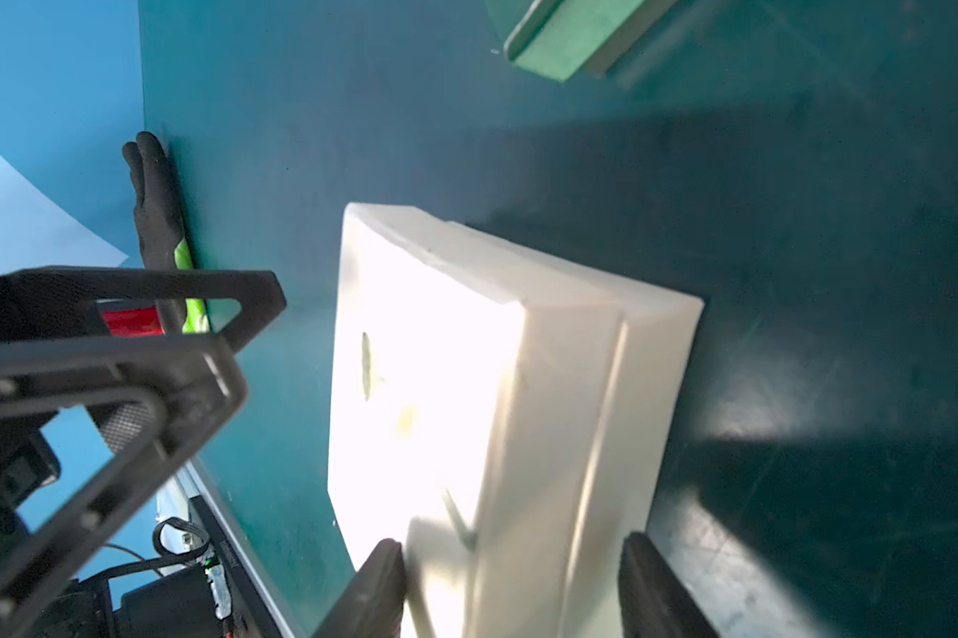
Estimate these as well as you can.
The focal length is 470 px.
The distance from the camera to the plain white box at (510,359) comes out to 6.8cm.
For a straight-on approach to the plain white box at (510,359), shift the end effector 0.1cm to the right and 5.1cm up.
